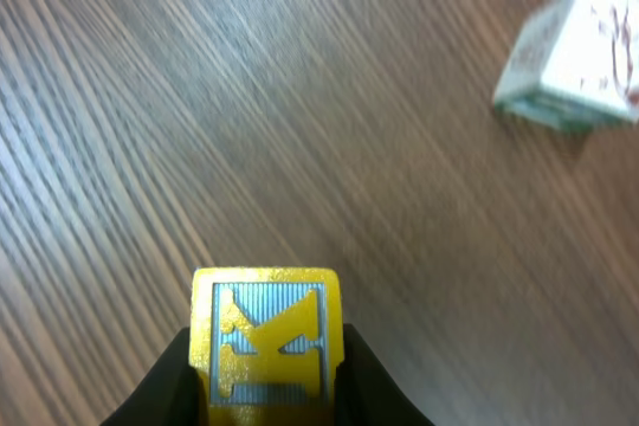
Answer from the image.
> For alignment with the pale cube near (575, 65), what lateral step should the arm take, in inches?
Probably 3.5 in to the right.
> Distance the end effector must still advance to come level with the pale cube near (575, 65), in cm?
Approx. 4.5 cm.
